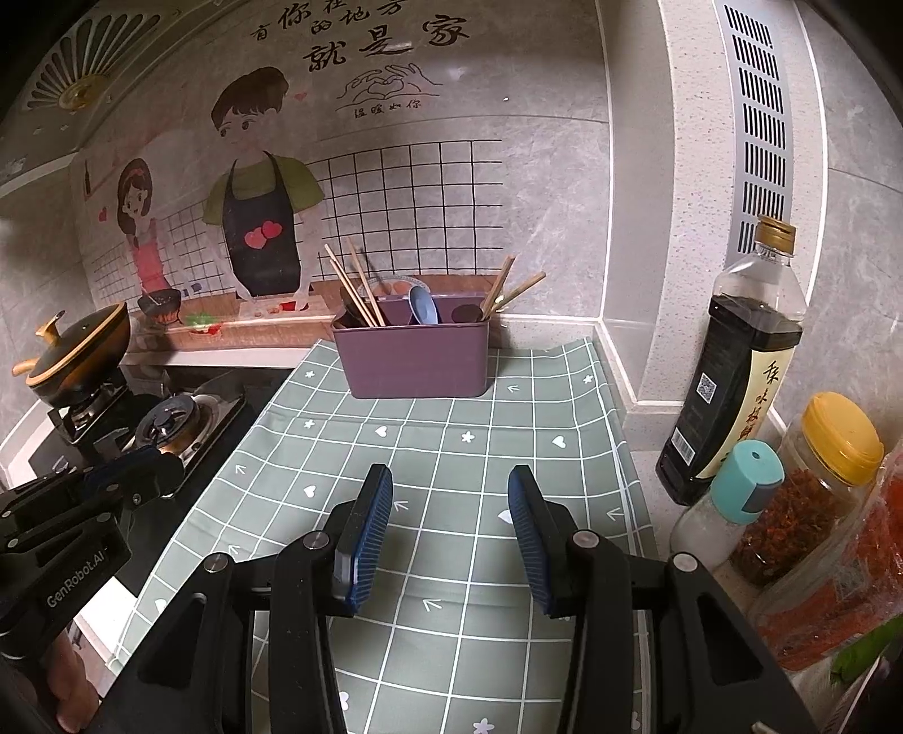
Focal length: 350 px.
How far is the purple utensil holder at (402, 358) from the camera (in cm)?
42.7
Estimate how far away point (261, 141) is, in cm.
38.6
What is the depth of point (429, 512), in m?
0.303
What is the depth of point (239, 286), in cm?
54.9
